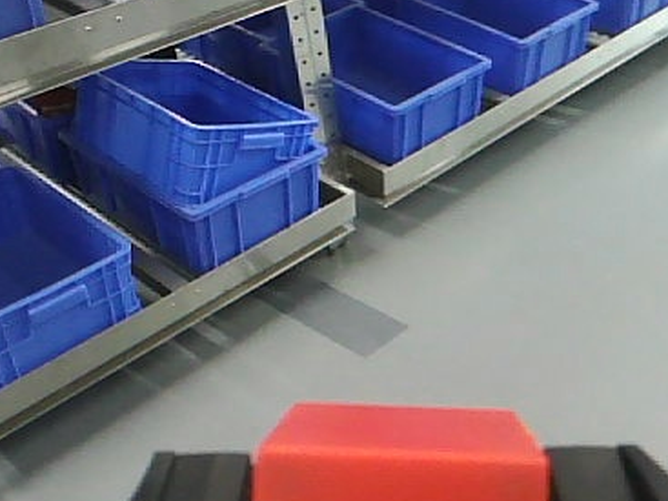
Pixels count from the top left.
The z-distance from the camera to the spot at (277, 277) is 226 cm.
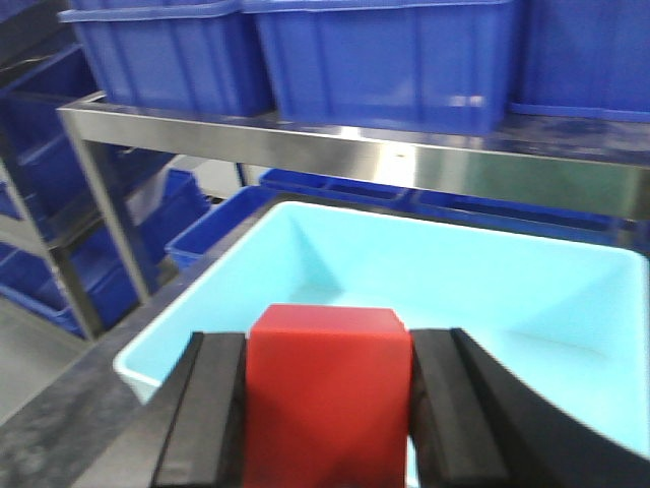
The z-distance from the camera to the spot at (356, 71) is 64 cm.
